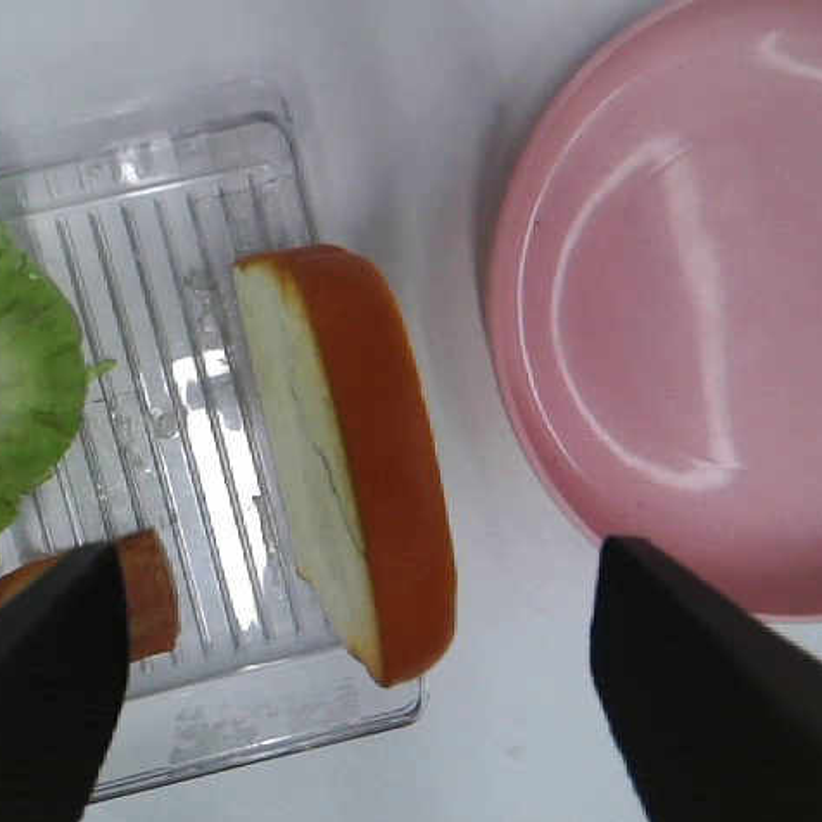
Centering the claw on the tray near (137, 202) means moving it 7 centimeters left and 2 centimeters up.
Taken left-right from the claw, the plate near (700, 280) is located 12 centimeters right.
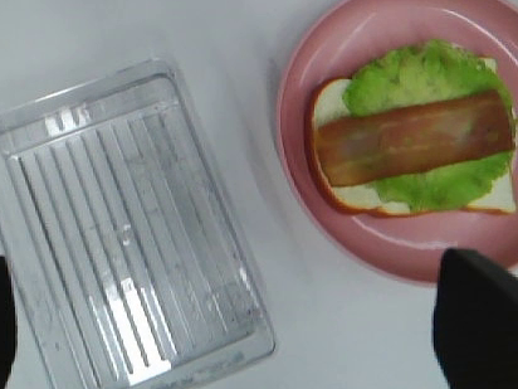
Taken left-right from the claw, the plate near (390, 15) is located 12 centimeters right.
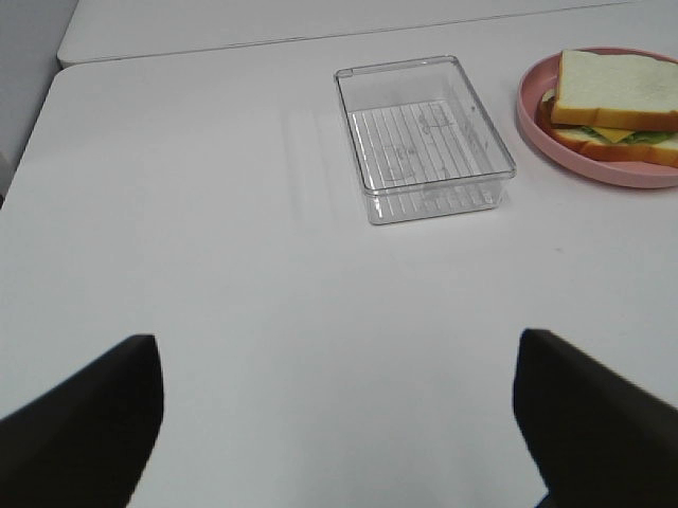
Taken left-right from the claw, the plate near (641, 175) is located 28 centimeters right.
